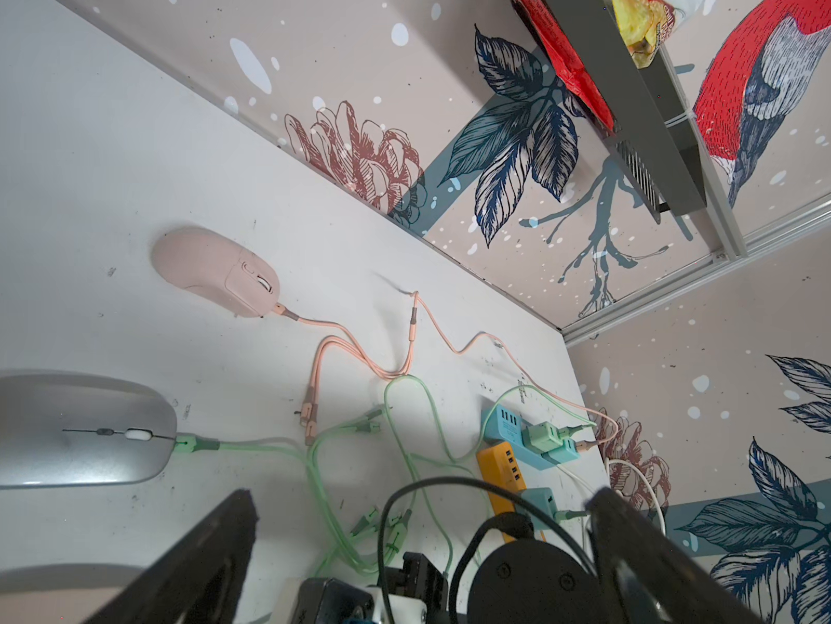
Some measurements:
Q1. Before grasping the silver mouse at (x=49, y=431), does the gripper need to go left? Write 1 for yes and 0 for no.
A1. 1

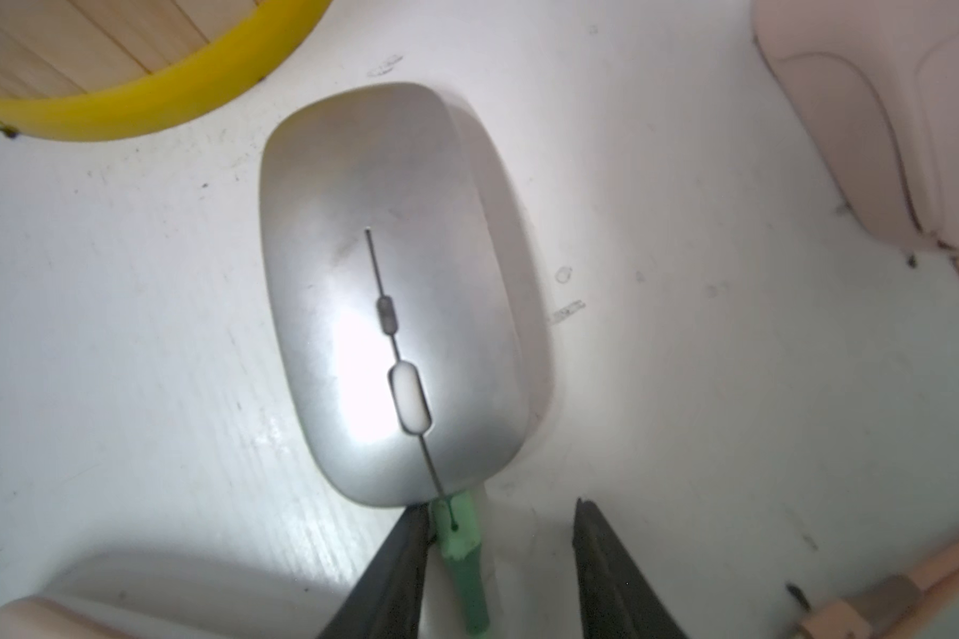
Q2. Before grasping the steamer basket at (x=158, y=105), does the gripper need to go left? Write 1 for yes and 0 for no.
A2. 1

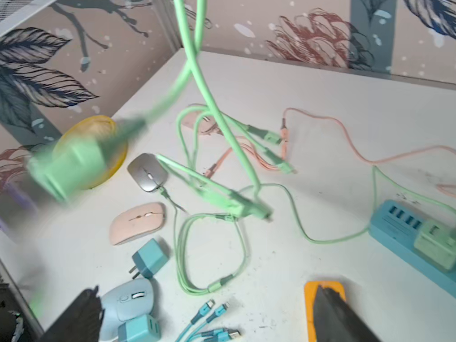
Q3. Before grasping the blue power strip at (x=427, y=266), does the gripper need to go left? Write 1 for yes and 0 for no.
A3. 0

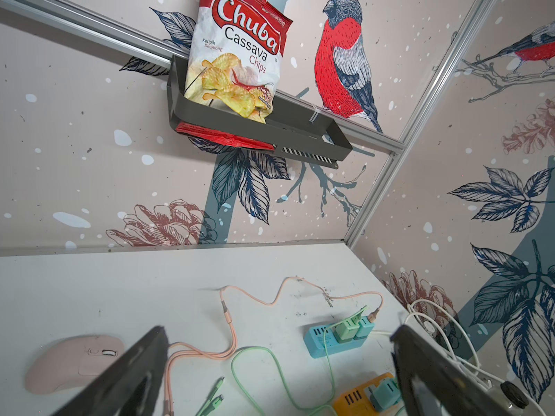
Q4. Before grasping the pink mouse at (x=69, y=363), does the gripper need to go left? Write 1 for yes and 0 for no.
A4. 1

